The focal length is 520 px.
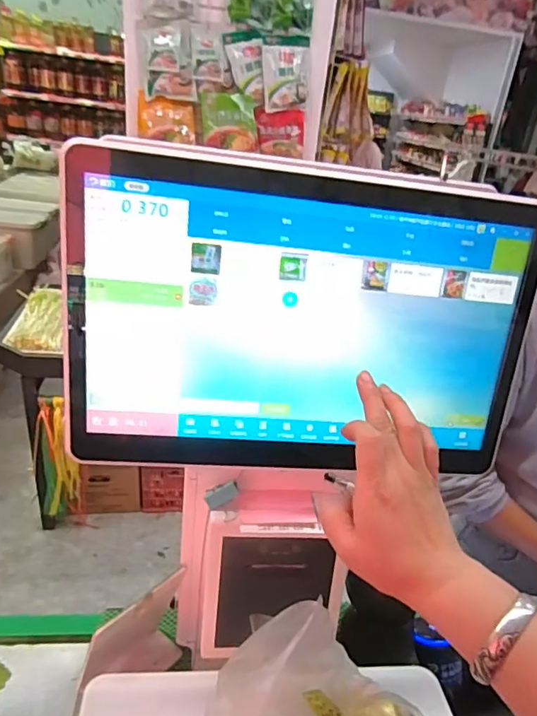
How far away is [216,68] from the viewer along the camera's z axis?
2151 mm

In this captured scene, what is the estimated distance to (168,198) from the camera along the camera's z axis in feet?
1.26

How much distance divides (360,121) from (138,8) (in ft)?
3.20

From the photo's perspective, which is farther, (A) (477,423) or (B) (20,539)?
(B) (20,539)

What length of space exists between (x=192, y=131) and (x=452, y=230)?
2.03 m

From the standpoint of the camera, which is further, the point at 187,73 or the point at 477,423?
the point at 187,73

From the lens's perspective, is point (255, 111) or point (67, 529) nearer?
point (67, 529)

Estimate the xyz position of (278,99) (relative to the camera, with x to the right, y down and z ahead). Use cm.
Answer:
(4.3, -103.2, 220.2)

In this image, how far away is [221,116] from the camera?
2.19 meters

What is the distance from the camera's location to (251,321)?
0.41 m

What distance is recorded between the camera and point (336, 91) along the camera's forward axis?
2.29 meters

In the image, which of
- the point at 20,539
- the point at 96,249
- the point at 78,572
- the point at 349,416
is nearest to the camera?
the point at 96,249

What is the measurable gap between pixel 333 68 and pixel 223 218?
2.17m

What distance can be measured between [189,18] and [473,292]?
6.907 ft

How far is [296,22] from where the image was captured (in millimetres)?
2149

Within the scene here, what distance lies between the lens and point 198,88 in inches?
85.49

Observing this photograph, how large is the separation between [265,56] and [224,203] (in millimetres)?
2051

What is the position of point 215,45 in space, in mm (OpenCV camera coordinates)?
(-201, -1193, 2129)

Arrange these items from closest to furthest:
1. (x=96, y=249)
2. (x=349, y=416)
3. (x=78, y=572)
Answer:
(x=96, y=249), (x=349, y=416), (x=78, y=572)

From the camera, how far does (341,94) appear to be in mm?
2305

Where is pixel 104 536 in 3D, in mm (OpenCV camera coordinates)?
(-607, 667, 1894)

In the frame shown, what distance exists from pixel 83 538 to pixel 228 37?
1.99 metres

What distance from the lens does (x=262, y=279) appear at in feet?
1.33
